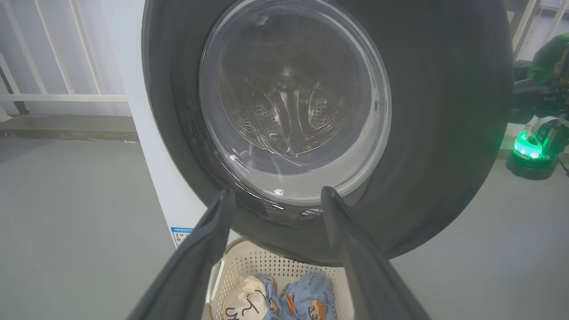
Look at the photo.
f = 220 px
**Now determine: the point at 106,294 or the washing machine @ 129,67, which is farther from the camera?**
the point at 106,294

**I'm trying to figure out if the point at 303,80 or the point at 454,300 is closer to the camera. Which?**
the point at 303,80

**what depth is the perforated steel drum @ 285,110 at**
approximately 44.9 cm

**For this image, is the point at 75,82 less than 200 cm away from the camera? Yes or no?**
yes

